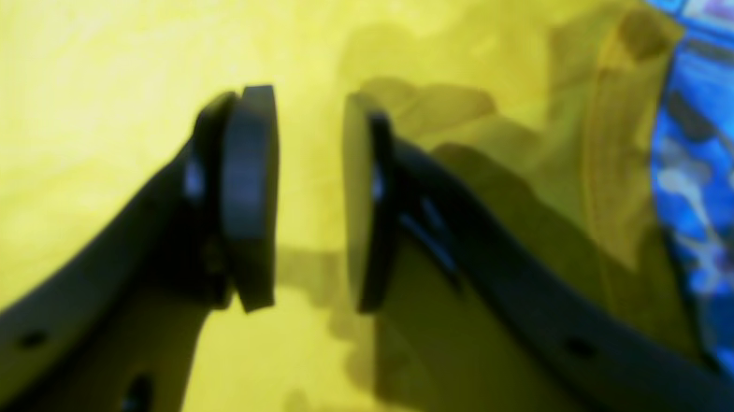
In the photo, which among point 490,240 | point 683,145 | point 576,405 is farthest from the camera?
point 683,145

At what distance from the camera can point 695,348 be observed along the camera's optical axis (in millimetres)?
150

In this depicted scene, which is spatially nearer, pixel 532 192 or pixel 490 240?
pixel 490 240

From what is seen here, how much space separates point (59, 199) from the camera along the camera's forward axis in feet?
0.64

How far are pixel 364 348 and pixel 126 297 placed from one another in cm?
11.2

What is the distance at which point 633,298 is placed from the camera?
0.505 feet

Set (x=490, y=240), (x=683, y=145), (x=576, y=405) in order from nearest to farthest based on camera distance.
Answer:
(x=576, y=405) < (x=490, y=240) < (x=683, y=145)

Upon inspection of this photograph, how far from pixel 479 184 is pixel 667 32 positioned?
2.73 inches

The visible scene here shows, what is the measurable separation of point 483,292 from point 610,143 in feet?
0.36

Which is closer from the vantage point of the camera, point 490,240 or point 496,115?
point 490,240

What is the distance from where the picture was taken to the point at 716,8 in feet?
0.51

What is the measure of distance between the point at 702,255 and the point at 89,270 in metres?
0.15

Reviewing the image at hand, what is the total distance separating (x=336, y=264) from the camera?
170mm

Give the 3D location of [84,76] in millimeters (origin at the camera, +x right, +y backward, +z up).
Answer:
(-118, -196, 54)

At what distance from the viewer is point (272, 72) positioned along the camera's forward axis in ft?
0.59

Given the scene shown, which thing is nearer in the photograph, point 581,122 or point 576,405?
point 576,405

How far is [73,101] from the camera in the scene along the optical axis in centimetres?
19.6

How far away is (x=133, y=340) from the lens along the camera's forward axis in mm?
67

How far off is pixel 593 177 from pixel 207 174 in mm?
118

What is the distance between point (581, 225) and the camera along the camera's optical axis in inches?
6.21

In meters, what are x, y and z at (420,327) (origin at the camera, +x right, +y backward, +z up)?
(0.008, -0.091, -0.020)

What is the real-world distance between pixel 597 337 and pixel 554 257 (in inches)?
3.83

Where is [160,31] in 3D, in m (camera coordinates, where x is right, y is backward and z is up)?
(-0.083, -0.191, 0.070)
